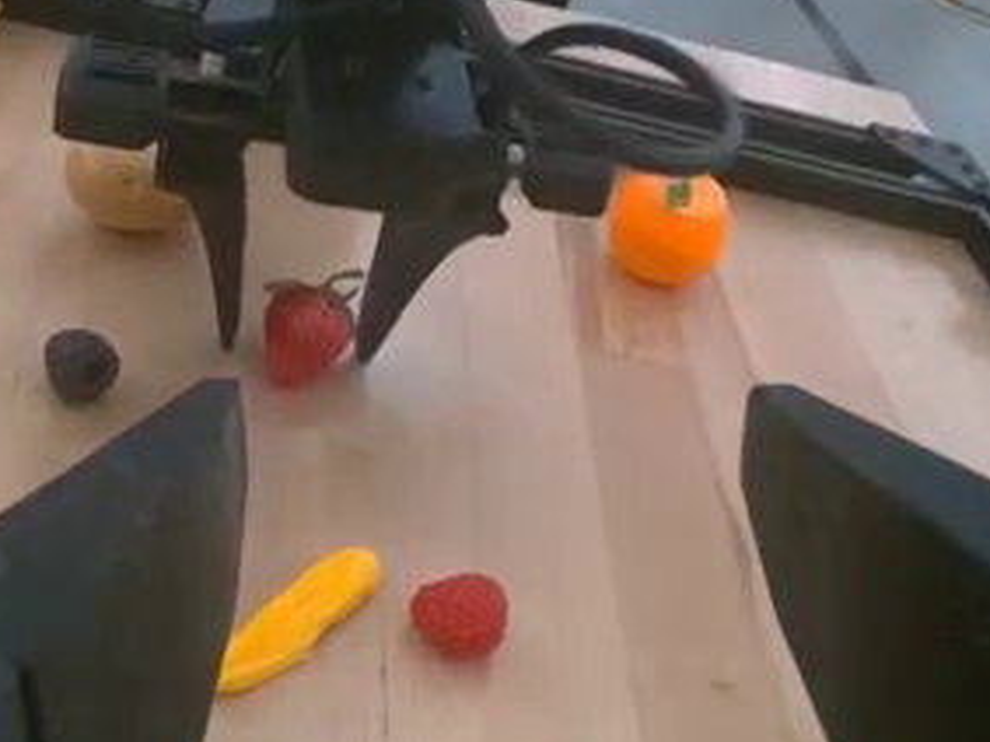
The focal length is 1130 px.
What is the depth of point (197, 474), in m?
0.089
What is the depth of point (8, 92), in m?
0.505
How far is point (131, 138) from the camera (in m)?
0.342
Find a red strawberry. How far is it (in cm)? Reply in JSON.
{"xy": [463, 600], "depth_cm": 32.0}
